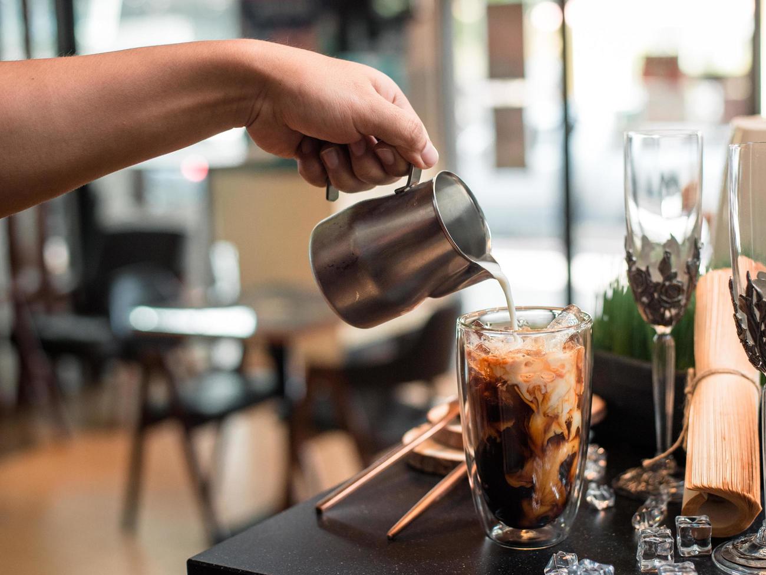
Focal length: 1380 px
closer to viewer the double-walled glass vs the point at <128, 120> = The double-walled glass
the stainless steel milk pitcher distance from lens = 82.7cm
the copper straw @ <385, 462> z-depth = 86.1cm
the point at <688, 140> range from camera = 86.6cm
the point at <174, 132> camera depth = 89.8cm
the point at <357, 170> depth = 92.6cm
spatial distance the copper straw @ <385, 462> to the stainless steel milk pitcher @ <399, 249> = 13.7cm
